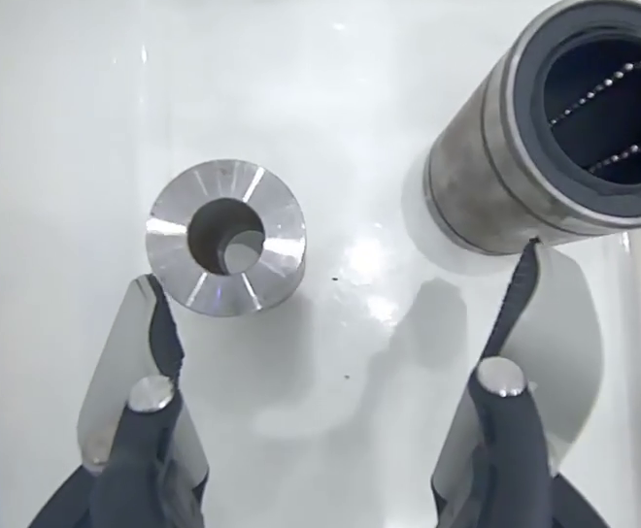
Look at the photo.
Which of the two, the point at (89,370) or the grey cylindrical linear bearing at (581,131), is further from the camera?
point at (89,370)

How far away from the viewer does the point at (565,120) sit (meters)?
0.115

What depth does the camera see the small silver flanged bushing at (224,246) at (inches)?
4.9

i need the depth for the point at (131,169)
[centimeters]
16.4

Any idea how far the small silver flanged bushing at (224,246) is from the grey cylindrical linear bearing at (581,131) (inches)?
3.8

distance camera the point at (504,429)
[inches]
3.0

